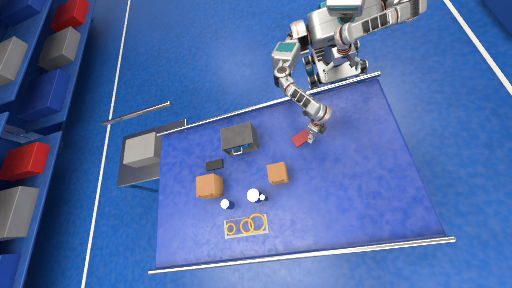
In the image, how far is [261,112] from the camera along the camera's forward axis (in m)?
1.441

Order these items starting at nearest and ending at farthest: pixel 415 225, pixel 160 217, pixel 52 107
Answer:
1. pixel 415 225
2. pixel 160 217
3. pixel 52 107

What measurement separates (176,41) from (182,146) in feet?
8.294

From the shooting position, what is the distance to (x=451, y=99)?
190.6 cm

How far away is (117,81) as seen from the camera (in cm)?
343.4

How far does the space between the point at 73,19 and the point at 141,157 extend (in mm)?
3250

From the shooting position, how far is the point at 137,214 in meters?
2.459

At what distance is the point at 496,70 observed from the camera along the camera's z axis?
1.871 m

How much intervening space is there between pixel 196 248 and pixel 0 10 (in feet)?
14.224

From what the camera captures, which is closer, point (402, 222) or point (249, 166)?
point (402, 222)

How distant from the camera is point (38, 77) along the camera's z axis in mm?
2949

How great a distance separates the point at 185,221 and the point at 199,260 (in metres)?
0.243

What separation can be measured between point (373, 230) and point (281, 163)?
1.794 ft

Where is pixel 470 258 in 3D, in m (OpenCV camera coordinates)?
(1.522, 0.813, 1.516)

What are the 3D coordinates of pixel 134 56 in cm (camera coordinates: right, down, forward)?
(-200.8, -144.6, 353.1)

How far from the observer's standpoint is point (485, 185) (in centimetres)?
163.1

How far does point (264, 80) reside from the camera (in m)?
2.583

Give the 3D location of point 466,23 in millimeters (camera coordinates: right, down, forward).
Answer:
(2069, -1185, 2100)

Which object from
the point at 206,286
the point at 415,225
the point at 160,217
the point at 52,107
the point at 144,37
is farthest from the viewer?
the point at 144,37

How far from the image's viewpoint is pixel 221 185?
4.298 ft

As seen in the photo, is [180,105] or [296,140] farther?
[180,105]

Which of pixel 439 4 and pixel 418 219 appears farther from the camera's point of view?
pixel 439 4

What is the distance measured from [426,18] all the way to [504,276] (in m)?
2.354
